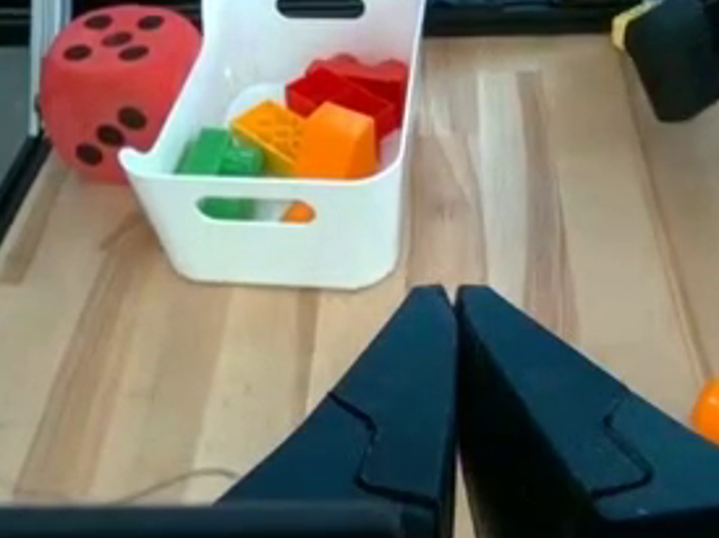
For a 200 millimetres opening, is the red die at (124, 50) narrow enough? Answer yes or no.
yes
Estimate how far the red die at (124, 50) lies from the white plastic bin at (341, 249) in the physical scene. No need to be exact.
Straight line: 175 millimetres.
